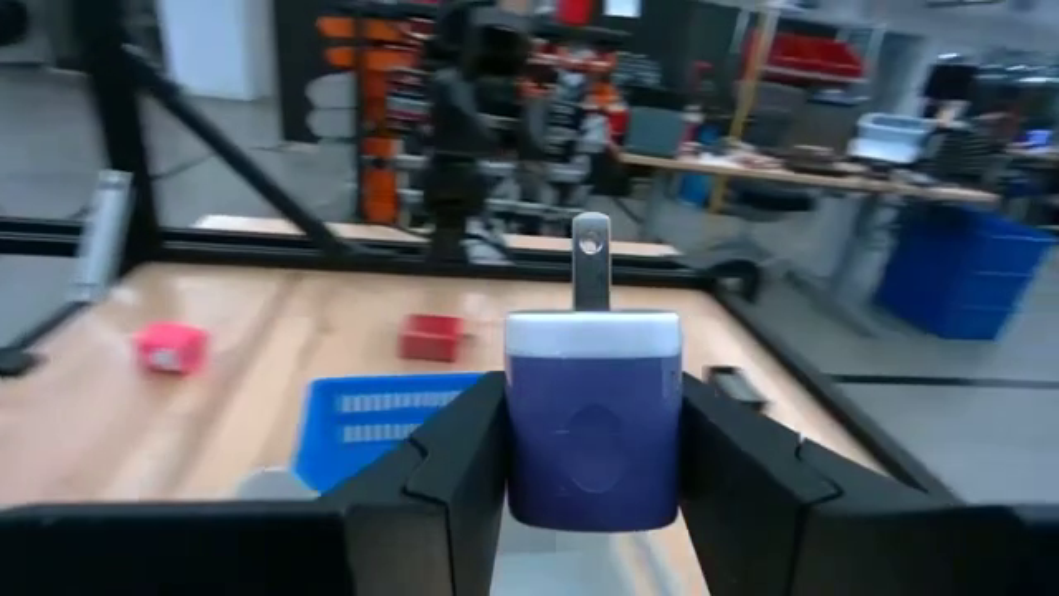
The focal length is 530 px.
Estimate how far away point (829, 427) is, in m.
0.481
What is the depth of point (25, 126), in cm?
362.1
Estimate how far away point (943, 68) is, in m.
4.167
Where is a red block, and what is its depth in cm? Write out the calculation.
Location: (432, 333)
Opposite edges: (401, 335), (458, 340)
Size in pixels = sqrt((458 - 401)**2 + (340 - 335)**2) = 57 px
Actual size ~ 5.4 cm
Depth = focal length * actual size / size in pixels = 530 * 5.4 / 57 = 50.2 cm
